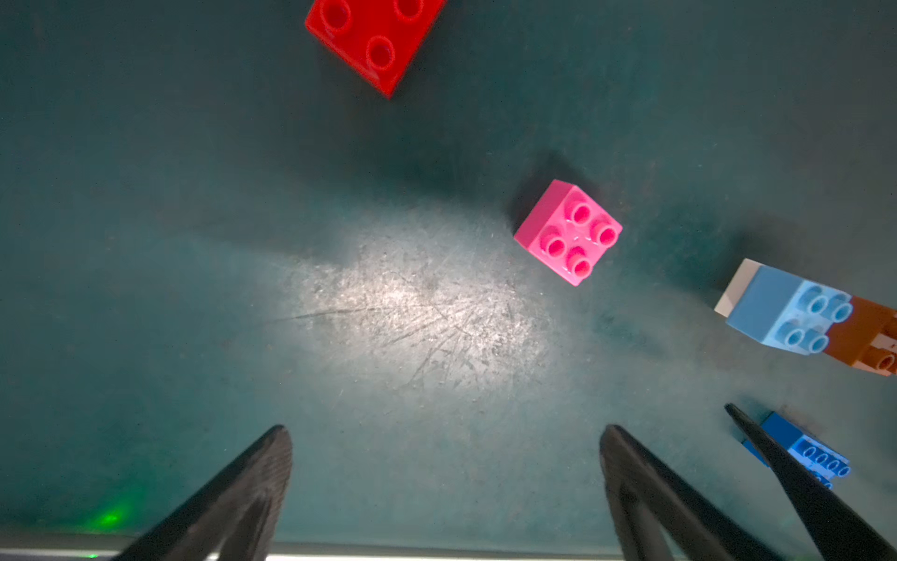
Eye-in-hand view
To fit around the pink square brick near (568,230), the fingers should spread 1.4 inches.
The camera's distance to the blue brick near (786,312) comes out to 5.9 inches.
